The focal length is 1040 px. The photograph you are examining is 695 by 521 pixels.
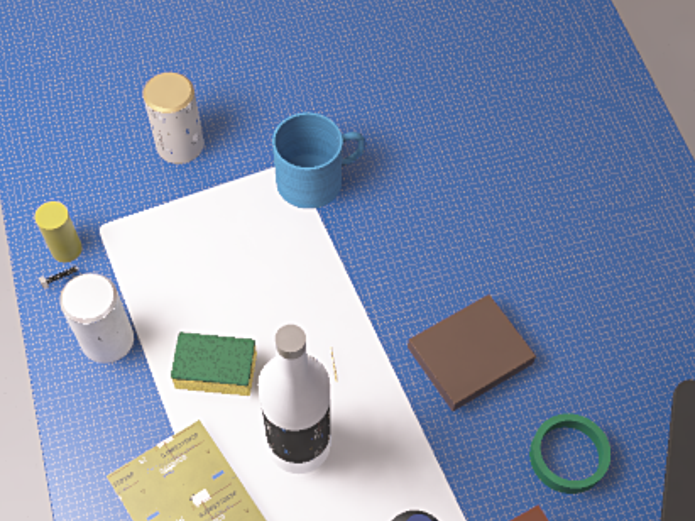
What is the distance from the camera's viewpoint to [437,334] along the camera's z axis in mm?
1309

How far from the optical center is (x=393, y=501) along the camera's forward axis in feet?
4.03

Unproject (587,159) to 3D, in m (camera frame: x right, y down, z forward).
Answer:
(0.340, -0.142, 1.477)

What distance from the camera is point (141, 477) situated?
1226 mm

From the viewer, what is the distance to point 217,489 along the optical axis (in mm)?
1220

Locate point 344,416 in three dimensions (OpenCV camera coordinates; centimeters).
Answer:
(-0.4, 19.3, 128.0)

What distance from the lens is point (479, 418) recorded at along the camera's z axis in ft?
4.21

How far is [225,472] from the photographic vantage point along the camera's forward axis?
123.1cm

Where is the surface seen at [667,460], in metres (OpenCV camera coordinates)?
(0.389, 0.244, 1.251)

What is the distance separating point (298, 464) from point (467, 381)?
0.765ft

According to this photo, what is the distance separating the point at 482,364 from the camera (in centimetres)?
128.9

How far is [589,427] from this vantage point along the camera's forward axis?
4.110ft

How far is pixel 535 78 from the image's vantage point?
5.075ft
